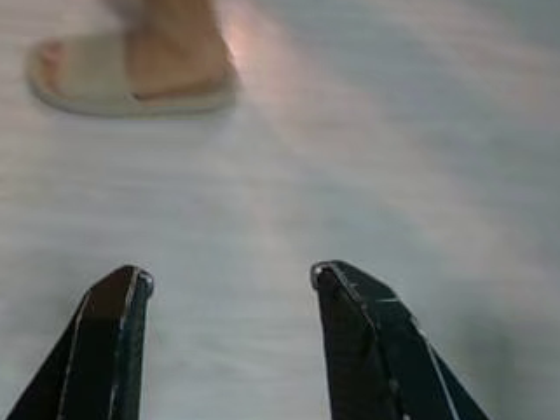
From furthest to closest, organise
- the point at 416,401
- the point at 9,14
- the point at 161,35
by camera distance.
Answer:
the point at 9,14 > the point at 161,35 > the point at 416,401

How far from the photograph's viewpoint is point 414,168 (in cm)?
91.4

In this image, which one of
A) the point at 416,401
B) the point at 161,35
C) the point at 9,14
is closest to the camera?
the point at 416,401

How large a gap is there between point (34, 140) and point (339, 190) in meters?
0.374

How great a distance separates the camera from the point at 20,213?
800 mm

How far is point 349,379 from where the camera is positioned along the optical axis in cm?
9.6

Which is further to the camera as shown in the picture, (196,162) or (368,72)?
(368,72)

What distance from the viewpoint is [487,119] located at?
0.963 m

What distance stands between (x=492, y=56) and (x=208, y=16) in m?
0.419

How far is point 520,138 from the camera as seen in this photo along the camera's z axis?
0.961 m

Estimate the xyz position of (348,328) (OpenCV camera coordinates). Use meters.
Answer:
(0.009, 0.016, 0.098)

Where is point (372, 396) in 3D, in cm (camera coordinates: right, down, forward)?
(1.1, 2.2, 8.8)

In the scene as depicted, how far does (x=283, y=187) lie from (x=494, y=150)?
0.914ft

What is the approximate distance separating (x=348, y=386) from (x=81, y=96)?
0.794 metres

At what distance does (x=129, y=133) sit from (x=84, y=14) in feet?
0.612

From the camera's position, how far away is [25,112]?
84.7 centimetres

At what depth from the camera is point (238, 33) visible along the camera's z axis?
3.111ft

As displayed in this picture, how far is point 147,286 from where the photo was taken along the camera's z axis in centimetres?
10.8

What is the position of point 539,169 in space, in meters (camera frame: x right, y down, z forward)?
(0.321, -0.050, 0.949)

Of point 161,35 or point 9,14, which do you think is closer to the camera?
point 161,35

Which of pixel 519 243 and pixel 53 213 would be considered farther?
pixel 519 243

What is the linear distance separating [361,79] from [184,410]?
1.562ft

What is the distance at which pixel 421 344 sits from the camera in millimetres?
86
